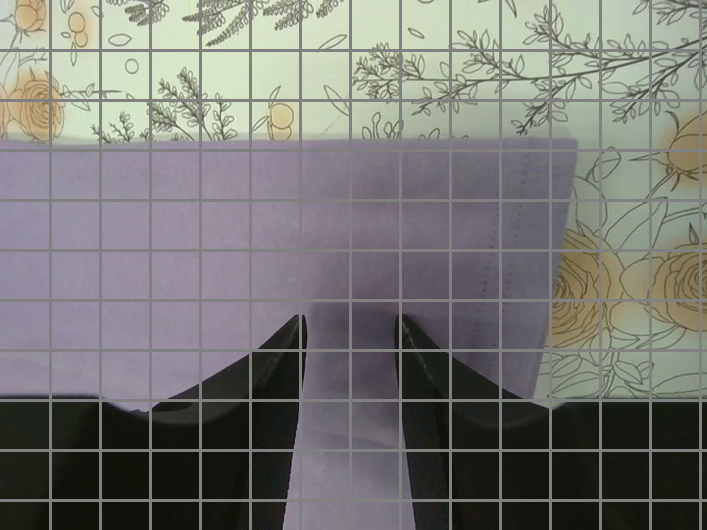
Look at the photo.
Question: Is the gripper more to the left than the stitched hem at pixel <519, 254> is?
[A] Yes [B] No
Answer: A

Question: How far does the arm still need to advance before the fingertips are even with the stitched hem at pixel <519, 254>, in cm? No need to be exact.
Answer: 1 centimeter

